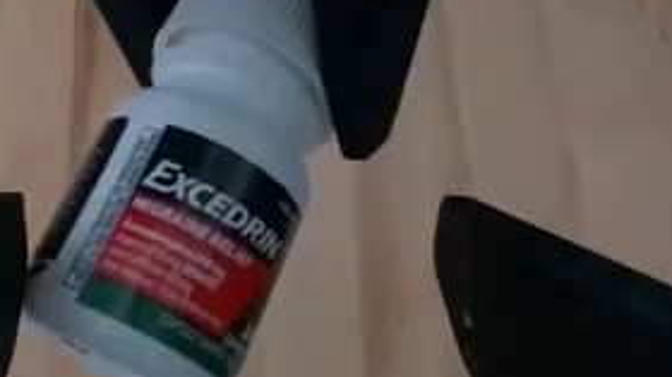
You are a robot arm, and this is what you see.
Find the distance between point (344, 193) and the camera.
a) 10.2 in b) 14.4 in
b
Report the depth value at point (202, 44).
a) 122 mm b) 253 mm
a
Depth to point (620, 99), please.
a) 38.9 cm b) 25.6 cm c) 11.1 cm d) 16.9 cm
a
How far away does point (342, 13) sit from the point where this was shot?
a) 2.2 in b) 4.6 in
b
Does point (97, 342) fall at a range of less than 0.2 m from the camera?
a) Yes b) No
a
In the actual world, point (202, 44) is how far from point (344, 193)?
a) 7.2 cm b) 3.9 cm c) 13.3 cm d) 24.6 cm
d
